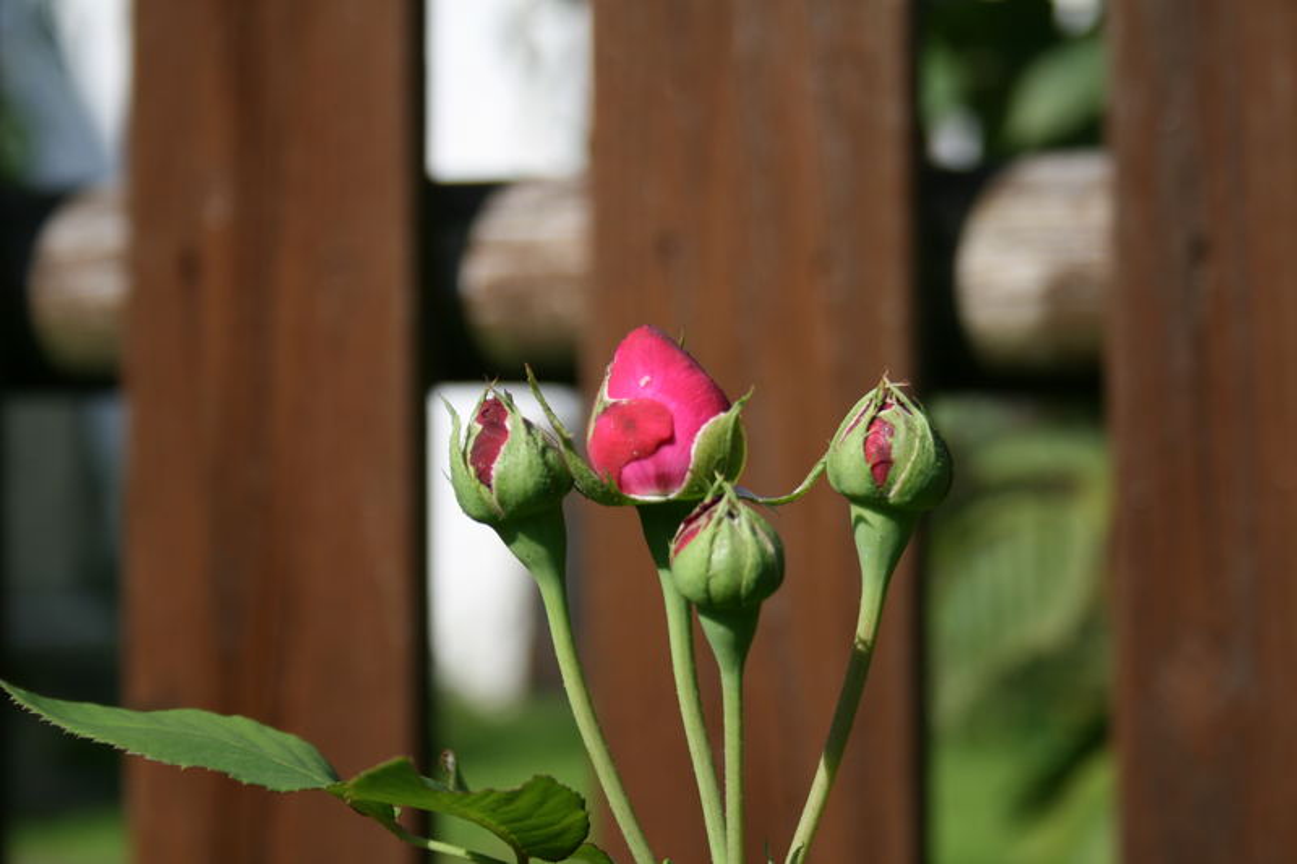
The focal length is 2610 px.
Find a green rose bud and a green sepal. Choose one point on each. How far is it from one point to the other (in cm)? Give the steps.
Green rose bud: pixel (505, 464), depth: about 40.7 cm
Green sepal: pixel (574, 457), depth: about 40.0 cm
Gap across the image: about 1.1 cm
Depth gap = 40.7 - 40.0 = 0.7 cm
Straight-line distance = sqrt(gap across the image^2 + depth gap^2) = sqrt(1.1^2 + 0.7^2) = 1.3 cm
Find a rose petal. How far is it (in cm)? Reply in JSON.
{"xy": [675, 394], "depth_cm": 39.3}
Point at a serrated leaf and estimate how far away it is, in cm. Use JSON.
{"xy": [495, 811], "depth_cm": 38.9}
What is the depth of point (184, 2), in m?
1.046
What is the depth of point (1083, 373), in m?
0.957
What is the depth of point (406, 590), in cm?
98.0
